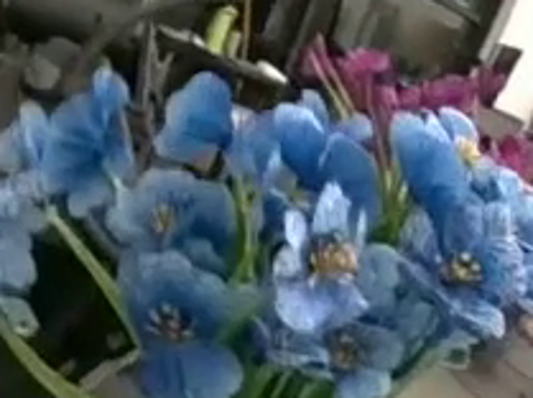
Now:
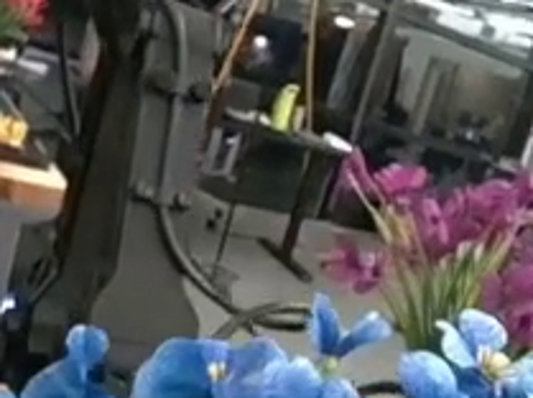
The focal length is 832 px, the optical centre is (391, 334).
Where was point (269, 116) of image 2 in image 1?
[203, 38]
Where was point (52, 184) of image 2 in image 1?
out of view
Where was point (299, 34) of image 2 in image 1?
out of view
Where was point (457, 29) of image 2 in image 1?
out of view
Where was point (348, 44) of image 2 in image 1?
out of view
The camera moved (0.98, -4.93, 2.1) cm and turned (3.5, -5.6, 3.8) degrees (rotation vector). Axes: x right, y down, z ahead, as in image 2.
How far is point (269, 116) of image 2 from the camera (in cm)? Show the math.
Same point in image 1: (203, 38)
Lens distortion: small
Corrected for the turn = (203, 38) rotated by (-3.5, 5.6, -3.8) degrees = (273, 109)
Parallax in y = 109 - 116 = -7 px, too small to triangulate
Depth by eye ≈ 459.1 cm
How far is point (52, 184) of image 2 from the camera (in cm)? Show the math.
Same point in image 1: out of view, so can't triangulate
Depth by eye ≈ 154.7 cm
